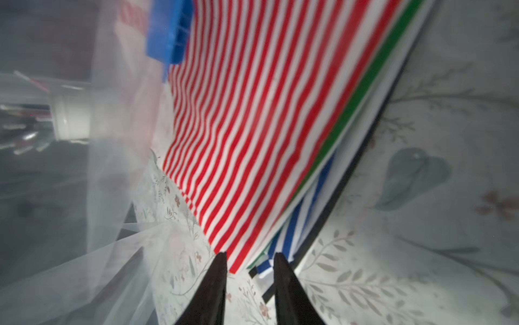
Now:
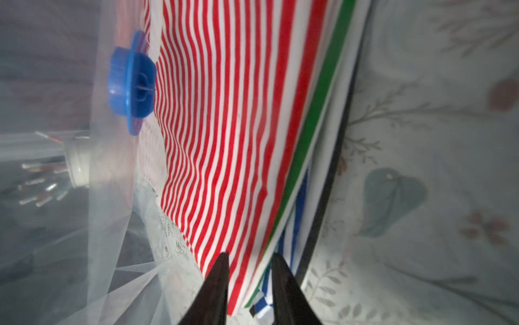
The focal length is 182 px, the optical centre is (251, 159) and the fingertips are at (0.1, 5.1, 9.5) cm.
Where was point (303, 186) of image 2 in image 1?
[332, 157]
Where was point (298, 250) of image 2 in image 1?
[312, 218]
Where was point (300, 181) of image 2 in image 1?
[333, 150]
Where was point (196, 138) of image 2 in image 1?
[216, 100]
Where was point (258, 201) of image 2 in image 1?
[286, 166]
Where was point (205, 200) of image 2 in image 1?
[219, 163]
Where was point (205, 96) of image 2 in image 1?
[235, 56]
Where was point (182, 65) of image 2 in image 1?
[212, 19]
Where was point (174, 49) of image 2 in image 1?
[205, 0]
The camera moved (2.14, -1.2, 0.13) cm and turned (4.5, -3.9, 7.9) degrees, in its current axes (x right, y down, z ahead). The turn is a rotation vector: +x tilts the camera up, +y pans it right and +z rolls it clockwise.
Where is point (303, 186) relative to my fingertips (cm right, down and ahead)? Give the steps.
Same point in image 1: (332, 157)
Lens distortion: small
Without the rotation = (332, 157) rotated by (-4.5, 3.9, -7.9) degrees = (347, 159)
Parallax in x = 347 − 303 = 44 px
Pixels from centre = 347 − 251 = 96 px
Depth = (focal length × move right − pixels from centre × move ahead) ÷ parallax = (182 × 2.14 − 96 × 0.13) ÷ 44 = (389.48 − 12.48) ÷ 44 = 377 ÷ 44 = 8.6 cm
Right of the camera = (x − centre x) × depth ÷ focal length = (303 − 251) × 8.6 ÷ 182 = 2.5 cm
Down from the camera = (y − centre y) × depth ÷ focal length = (186 − 159) × 8.6 ÷ 182 = 1.3 cm
From the fingertips = (right, down, depth) − fingertips = (2.5, 1.3, 8.6) − (0.1, 5.1, 9.5) = (2.4, -3.8, -0.9) cm
Between the fingers? no
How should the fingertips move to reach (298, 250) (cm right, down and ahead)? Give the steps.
Same point in image 1: (312, 218)
Lens distortion: small
Without the rotation = (312, 218) rotated by (-4.5, 3.9, -7.9) degrees = (337, 226)
Parallax in x = 337 − 298 = 39 px
Pixels from centre = 337 − 251 = 86 px
Depth = (focal length × move right − pixels from centre × move ahead) ÷ parallax = (182 × 2.14 − 86 × 0.13) ÷ 39 = (389.48 − 11.18) ÷ 39 = 378.3 ÷ 39 = 9.7 cm
Right of the camera ≈ 2.5 cm
Down from the camera ≈ 4.5 cm
From the fingertips = (right, down, depth) − fingertips = (2.5, 4.5, 9.7) − (0.1, 5.1, 9.5) = (2.4, -0.6, 0.2) cm
Between the fingers? maybe
